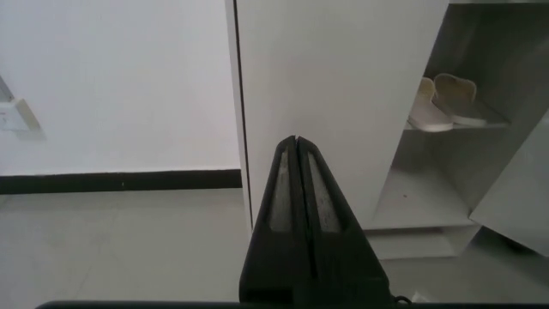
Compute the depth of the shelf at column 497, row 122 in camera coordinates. 49.0 cm.
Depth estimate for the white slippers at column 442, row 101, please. 51.6 cm.
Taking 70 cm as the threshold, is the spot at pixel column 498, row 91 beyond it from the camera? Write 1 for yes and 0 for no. 0
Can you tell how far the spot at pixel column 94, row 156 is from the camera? 72.5 cm.
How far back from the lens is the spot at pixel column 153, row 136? 69.2 cm.
